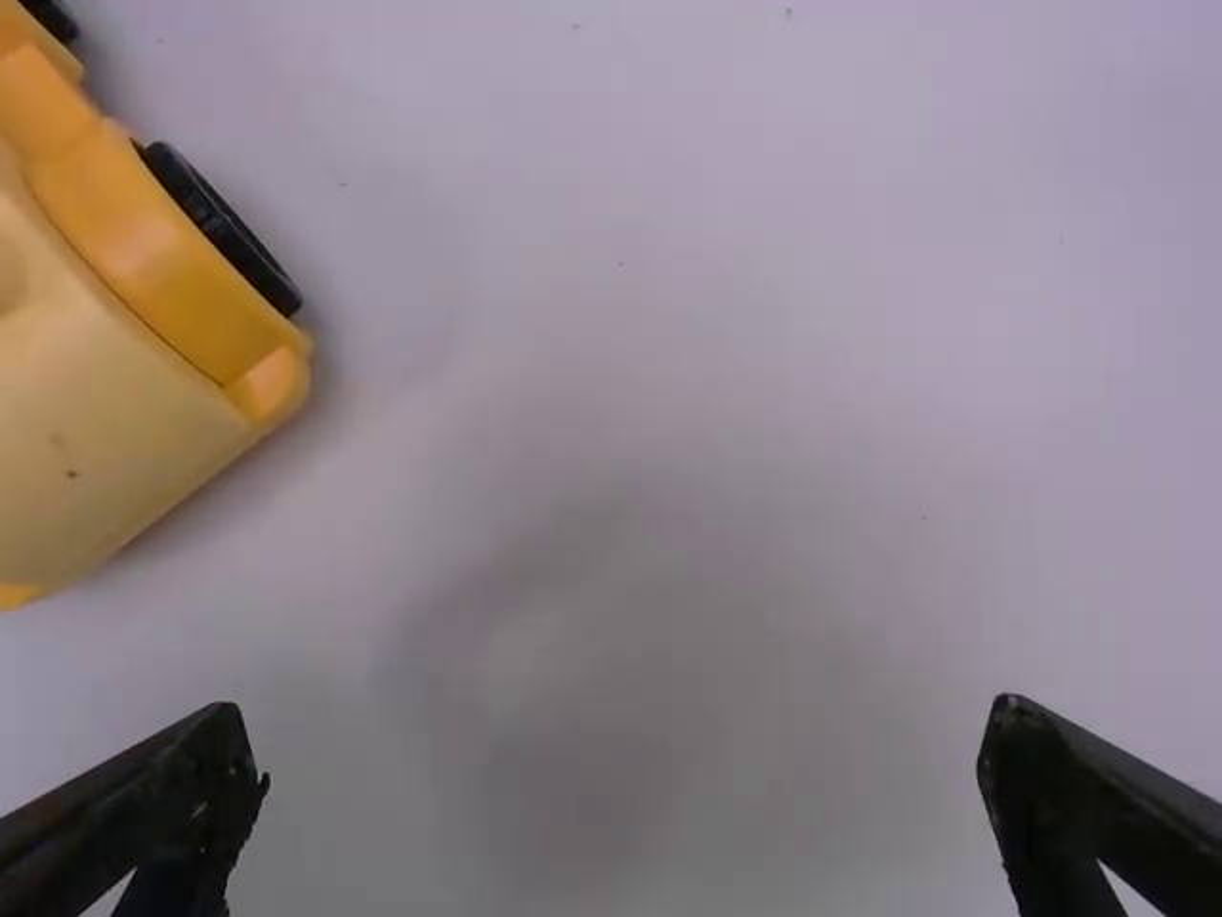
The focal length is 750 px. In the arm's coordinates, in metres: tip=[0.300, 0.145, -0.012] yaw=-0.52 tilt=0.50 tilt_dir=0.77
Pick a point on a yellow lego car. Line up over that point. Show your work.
Yellow lego car: pixel (155, 354)
Where the gripper would land: (593, 684)
Error right in the image ~ -0.052 m
Error up in the image ~ 0.047 m
Image right, in the arm's axes = (cos(yaw), sin(yaw)) = (cos(-0.52), sin(-0.52)) = (0.868, -0.497)
Image up, in the arm's axes = (-sin(yaw), cos(yaw)) = (0.497, 0.868)
Move = error right * image right + error up * image up = -0.052 * (0.868, -0.497) + 0.047 * (0.497, 0.868) = (-0.022, 0.067) m
Goal = tip + move = (0.300, 0.145) + (-0.022, 0.067) = (0.278, 0.212) m
Length of the move = sqrt((-0.022)**2 + 0.067**2) = 0.071 m
Lined up before moving (within 0.02 m)? 0.071 >= 0.02, so no
